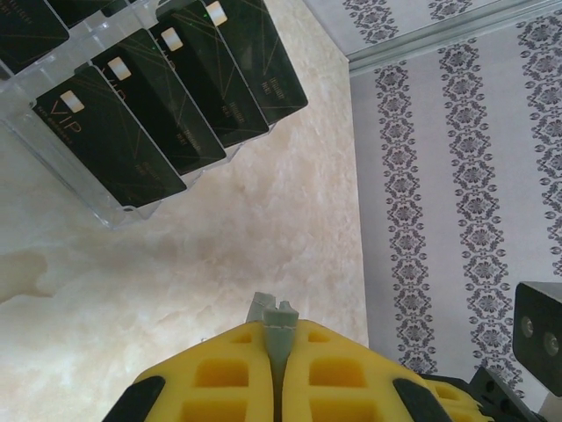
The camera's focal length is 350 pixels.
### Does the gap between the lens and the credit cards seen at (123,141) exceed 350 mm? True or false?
False

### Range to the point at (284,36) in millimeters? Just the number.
491

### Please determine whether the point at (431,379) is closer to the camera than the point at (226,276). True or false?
True

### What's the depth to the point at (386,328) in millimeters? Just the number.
700

